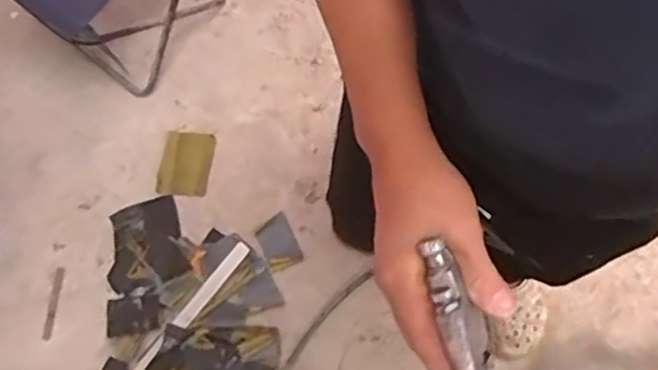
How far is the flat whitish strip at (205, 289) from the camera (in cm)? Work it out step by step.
Opposite edges: (246, 243), (176, 328)
Actual size ≈ 22.0 cm
Apparent size = √((246 - 176)² + (328 - 243)²) = 110 px
Focal length ≈ 660 px
Distance = focal length · actual size / apparent size = 660 · 22.0 / 110 = 132.0 cm
